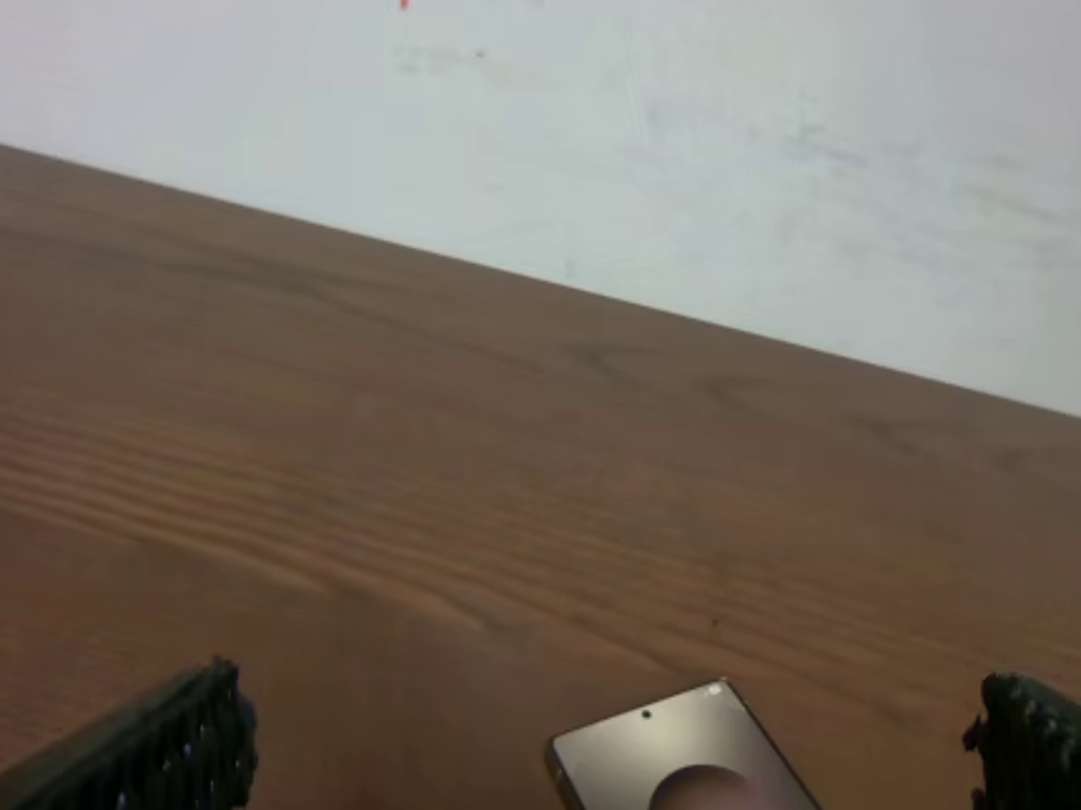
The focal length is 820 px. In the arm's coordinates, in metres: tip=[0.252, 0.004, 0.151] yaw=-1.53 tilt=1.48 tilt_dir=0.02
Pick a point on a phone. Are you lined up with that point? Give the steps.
Phone: at (693, 808)
Spot straight below the gripper: below the picture
Error right in the picture ≈ 0.058 m
Error up in the picture ≈ 0.097 m
Picture right, in the arm's axes = (cos(yaw), sin(yaw)) = (cos(-1.53), sin(-1.53)) = (0.041, -0.999)
Picture up, in the arm's axes = (-sin(yaw), cos(yaw)) = (0.999, 0.041)
Move = error right × picture right + error up × picture up = 0.058 × (0.041, -0.999) + 0.097 × (0.999, 0.041) = (0.099, -0.054) m
New position = tip + move = (0.252, 0.004) + (0.099, -0.054) = (0.351, -0.050) m
Distance to move = √(0.099² + (-0.054)²) = 0.113 m
Lined up (within 0.02 m)? 0.113 ≥ 0.02, so no
